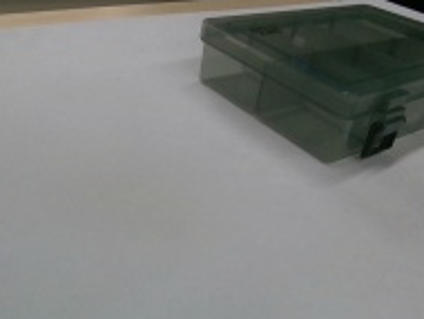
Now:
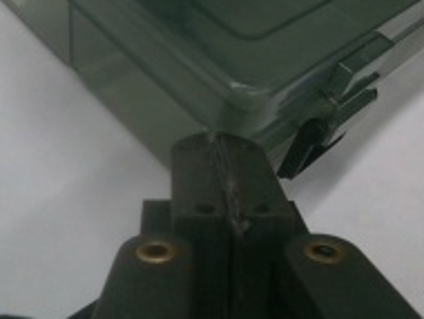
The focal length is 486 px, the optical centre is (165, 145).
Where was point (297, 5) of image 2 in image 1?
[365, 77]
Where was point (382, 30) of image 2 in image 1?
[404, 87]
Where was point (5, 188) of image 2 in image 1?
[235, 149]
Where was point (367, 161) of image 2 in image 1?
[406, 161]
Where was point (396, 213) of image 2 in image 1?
[423, 179]
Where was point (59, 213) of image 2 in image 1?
[260, 159]
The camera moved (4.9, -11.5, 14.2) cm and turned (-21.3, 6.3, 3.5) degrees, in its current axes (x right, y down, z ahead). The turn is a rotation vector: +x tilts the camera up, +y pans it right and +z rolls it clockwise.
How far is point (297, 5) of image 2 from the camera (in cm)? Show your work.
Same point in image 1: (365, 77)
Lens distortion: small
With the camera's turn undone = (365, 77) rotated by (21.3, -6.3, -3.5) degrees = (316, -132)
Shift in y = -132 - 5 = -137 px
Pixels from centre = -132 - 145 = -277 px
Depth = (focal length × move down - pixels from centre × move ahead) / shift = (486 × (-11.5) - (-277) × 14.2) / (-137) = (-5589 - (-3933.4)) / (-137) = -1655.6 / (-137) = 12.1 cm
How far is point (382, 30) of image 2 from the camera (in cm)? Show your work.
Same point in image 1: (404, 87)
Lens distortion: small
With the camera's turn undone = (404, 87) rotated by (21.3, -6.3, -3.5) degrees = (356, -121)
Shift in y = -121 - 30 = -151 px
Pixels from centre = -121 - 145 = -266 px
Depth = (focal length × move down - pixels from centre × move ahead) / shift = (486 × (-11.5) - (-266) × 14.2) / (-151) = (-5589 - (-3777.2)) / (-151) = -1811.8 / (-151) = 12.0 cm
